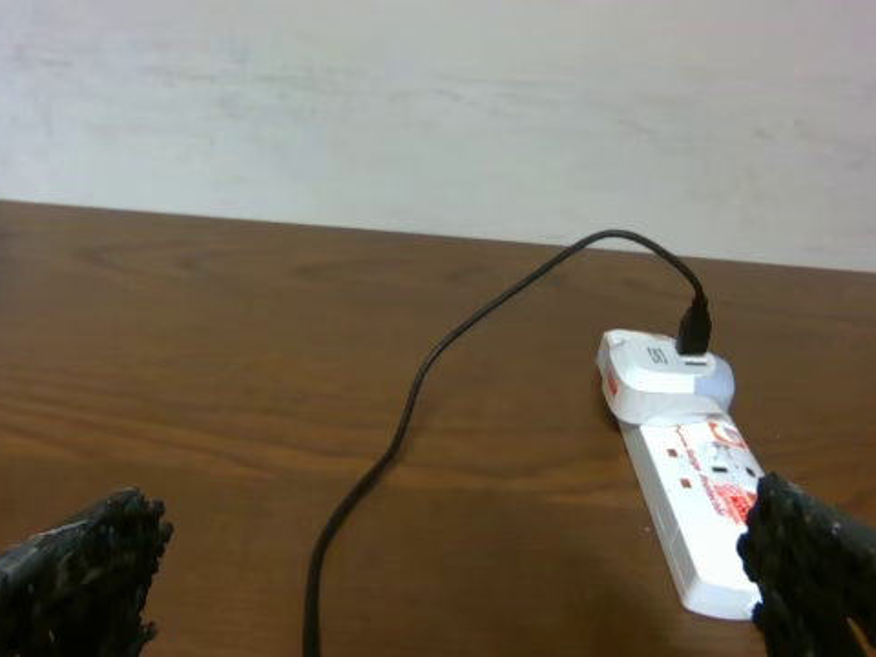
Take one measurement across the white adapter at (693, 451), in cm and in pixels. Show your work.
Real span ≈ 15.4 cm
Endpoints: (649, 334), (752, 609)
Span in pixels = √((752 - 649)² + (609 - 334)²) = 294 px
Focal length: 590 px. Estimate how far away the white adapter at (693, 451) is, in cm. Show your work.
Distance from the camera = focal length × real span / span in pixels = 590 × 15.4 / 294 = 30.9 cm
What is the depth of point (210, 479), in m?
0.32
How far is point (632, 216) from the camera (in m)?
0.60
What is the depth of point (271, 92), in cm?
55.1
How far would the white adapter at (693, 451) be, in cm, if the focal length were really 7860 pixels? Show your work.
Distance from the camera = focal length × real span / span in pixels = 7860 × 15.4 / 294 = 411.7 cm
